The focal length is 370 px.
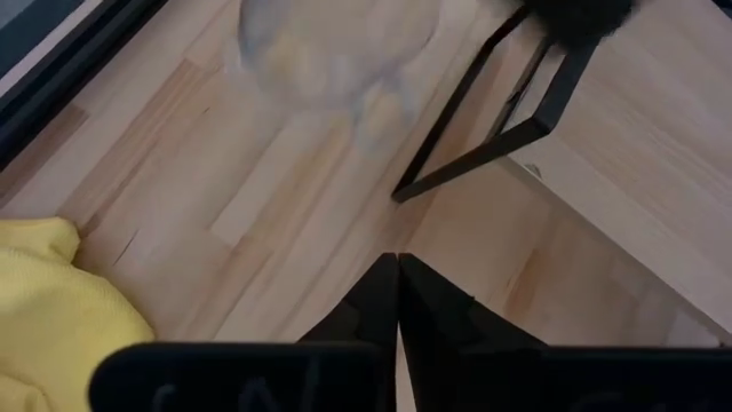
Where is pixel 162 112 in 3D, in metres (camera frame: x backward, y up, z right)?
(-0.283, 0.075, -0.158)

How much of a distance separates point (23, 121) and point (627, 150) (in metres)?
0.386

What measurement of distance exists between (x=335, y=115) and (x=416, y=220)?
0.117 m

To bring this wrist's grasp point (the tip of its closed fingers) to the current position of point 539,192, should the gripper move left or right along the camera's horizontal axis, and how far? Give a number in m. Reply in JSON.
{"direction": "right", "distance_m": 0.083}

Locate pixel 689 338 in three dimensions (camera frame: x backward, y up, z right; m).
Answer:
(-0.400, -0.140, 0.349)

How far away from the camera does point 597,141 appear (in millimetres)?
209

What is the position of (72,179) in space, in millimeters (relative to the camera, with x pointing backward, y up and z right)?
(-258, 22, -209)

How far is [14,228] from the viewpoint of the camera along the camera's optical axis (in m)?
0.231

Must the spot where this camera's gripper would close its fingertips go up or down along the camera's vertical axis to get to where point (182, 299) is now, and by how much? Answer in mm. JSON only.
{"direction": "down", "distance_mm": 45}

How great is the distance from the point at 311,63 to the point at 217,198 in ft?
0.471

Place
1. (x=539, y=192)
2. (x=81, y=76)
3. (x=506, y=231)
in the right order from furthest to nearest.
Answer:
(x=506, y=231), (x=81, y=76), (x=539, y=192)

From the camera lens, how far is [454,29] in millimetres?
379

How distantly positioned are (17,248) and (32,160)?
0.233ft

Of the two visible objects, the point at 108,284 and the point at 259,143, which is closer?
the point at 108,284

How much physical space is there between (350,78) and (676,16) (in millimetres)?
241

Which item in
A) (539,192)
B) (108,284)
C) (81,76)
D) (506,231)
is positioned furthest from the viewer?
(506,231)

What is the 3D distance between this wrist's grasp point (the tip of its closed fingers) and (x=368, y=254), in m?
0.205

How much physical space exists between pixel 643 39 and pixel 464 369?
275mm

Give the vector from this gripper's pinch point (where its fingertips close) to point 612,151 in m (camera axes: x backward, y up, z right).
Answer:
(-0.101, 0.053, 0.130)

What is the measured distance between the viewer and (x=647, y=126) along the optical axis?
0.223 m

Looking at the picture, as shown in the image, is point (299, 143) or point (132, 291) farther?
point (299, 143)

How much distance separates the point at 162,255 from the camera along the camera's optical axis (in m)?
0.267

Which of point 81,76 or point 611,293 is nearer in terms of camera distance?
point 81,76

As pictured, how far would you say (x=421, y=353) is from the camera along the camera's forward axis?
82 mm

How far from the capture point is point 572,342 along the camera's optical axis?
0.356 meters

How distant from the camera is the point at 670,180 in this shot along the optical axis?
0.221 m

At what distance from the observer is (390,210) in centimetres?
32.6
